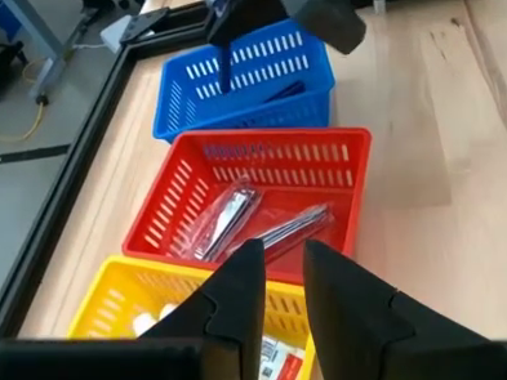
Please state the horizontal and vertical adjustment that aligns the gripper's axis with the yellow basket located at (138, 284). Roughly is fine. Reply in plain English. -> Move 86 mm to the left and 105 mm down to align with the yellow basket located at (138, 284).
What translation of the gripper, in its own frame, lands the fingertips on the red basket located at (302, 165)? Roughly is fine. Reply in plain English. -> In the end effector's frame, the offset from the fingertips to the red basket located at (302, 165) is 30 mm to the right, 35 mm down and 205 mm forward.
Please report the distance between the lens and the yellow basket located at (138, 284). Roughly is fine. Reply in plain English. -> It's 288 mm away.
